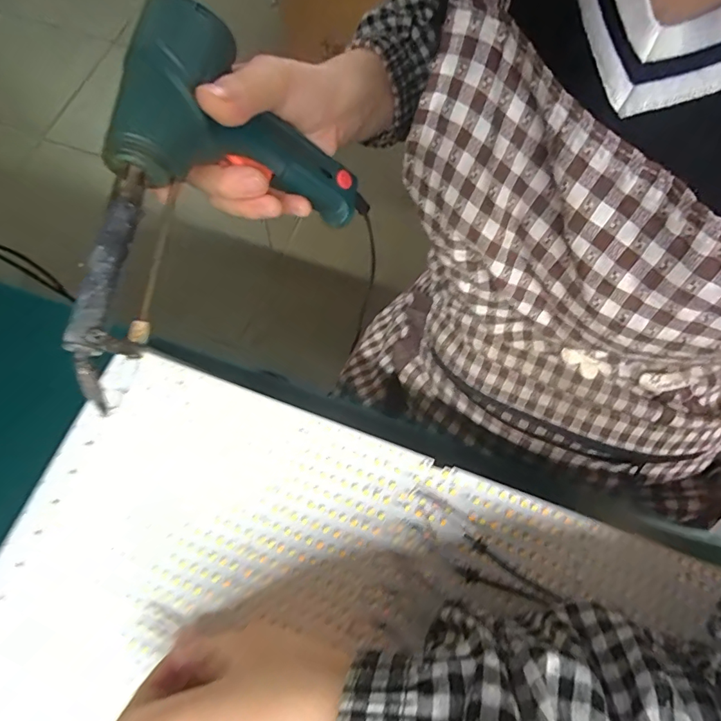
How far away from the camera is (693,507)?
0.343 meters

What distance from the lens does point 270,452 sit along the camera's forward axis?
28.1cm

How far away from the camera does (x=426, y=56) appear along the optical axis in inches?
12.85

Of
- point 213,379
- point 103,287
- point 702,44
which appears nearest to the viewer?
point 702,44

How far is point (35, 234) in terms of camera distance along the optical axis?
1.320 metres

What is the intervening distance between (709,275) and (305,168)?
217mm

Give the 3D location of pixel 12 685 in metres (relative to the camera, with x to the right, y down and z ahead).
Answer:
(-0.180, 0.170, 0.250)

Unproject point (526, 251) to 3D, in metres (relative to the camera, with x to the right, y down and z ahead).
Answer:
(0.090, -0.059, 0.240)

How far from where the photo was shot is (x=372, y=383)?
0.427 metres

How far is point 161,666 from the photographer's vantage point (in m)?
0.227

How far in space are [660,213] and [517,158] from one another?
71 mm

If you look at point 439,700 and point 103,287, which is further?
point 103,287

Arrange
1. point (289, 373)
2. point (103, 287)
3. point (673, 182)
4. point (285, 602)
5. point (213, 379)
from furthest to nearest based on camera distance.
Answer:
point (289, 373) → point (213, 379) → point (285, 602) → point (103, 287) → point (673, 182)

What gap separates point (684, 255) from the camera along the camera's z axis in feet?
0.564

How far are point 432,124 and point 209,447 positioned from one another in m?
0.224

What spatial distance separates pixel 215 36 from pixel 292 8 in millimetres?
1116

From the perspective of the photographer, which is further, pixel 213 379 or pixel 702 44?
pixel 213 379

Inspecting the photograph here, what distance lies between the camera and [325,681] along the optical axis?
173mm

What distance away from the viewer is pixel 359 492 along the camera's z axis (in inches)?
10.65

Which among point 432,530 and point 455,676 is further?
point 432,530

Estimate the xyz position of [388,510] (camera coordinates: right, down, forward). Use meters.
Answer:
(0.017, 0.088, 0.266)

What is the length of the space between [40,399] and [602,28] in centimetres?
40.6

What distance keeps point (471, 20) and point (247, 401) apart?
23.4 cm
